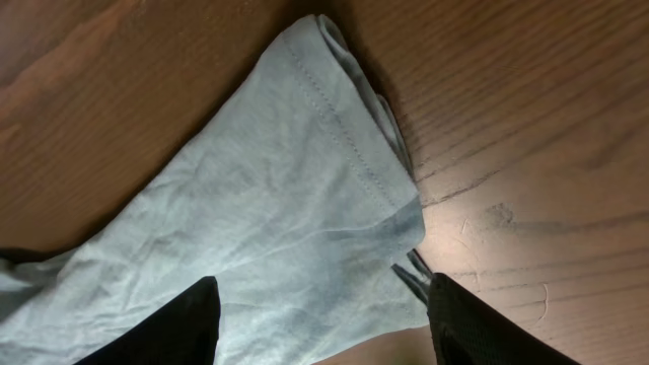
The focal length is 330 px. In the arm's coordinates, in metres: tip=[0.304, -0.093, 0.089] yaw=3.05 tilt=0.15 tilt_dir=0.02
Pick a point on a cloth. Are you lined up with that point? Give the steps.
Cloth: pixel (278, 209)
Going straight down, the gripper lands at: (347, 170)
Error right in the picture ≈ -0.042 m
Error up in the picture ≈ -0.031 m
Picture right, in the arm's axes = (cos(yaw), sin(yaw)) = (cos(3.05), sin(3.05)) = (-0.996, 0.091)
Picture up, in the arm's axes = (-sin(yaw), cos(yaw)) = (-0.091, -0.996)
Move = error right × picture right + error up × picture up = -0.042 × (-0.996, 0.091) + (-0.031) × (-0.091, -0.996) = (0.045, 0.027) m
Target = tip + move = (0.304, -0.093) + (0.045, 0.027) = (0.349, -0.066) m
Distance to move = √(0.045² + 0.027²) = 0.052 m
Lined up (within 0.02 m)? 0.052 ≥ 0.02, so no
